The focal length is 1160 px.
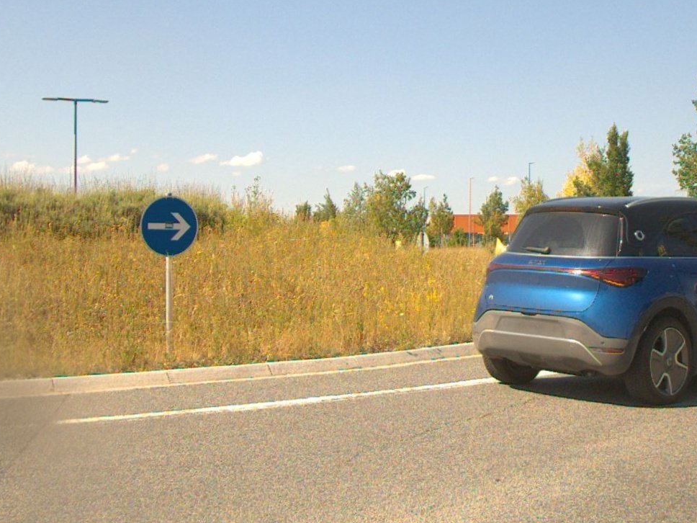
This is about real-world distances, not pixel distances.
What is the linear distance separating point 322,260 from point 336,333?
4.29 m

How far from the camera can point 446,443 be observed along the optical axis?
7704 mm

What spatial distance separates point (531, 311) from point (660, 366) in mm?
1110

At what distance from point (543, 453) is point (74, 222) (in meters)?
12.1

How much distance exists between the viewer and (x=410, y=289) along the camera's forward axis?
1623 cm

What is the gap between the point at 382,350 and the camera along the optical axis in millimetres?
12168

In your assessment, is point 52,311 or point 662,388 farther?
point 52,311

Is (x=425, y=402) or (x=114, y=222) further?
(x=114, y=222)

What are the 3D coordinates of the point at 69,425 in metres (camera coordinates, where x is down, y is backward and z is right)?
(1.10, -8.48, -1.98)

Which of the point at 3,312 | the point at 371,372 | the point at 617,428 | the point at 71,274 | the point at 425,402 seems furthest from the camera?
the point at 71,274

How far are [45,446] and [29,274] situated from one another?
19.5ft

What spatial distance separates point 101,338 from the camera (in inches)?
467

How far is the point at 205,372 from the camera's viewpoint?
35.3 ft

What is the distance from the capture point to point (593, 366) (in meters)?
8.79

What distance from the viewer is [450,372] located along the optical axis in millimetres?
11109

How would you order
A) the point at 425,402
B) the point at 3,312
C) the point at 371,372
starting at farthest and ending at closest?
1. the point at 3,312
2. the point at 371,372
3. the point at 425,402

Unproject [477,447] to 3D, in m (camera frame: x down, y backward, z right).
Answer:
(1.16, -7.63, 0.84)

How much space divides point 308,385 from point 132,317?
314 centimetres

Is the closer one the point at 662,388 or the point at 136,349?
the point at 662,388

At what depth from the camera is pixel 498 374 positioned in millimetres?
10235

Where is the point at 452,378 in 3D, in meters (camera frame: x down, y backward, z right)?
(1.02, -10.66, 0.95)

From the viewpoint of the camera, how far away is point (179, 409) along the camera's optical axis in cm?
910

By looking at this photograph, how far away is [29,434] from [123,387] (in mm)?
2187
